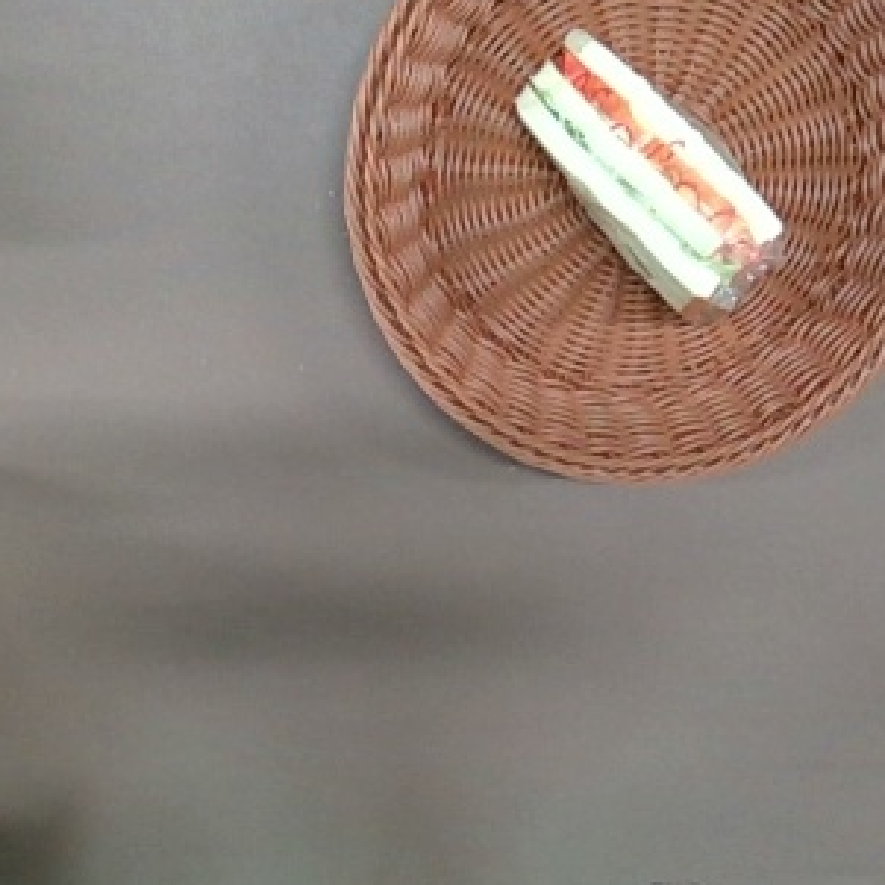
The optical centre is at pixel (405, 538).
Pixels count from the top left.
What is the 3D position of the sandwich relative to the camera, given as x, y, z in centimeters with axes x right, y down, z forward?
=> (10.8, -16.1, 49.9)
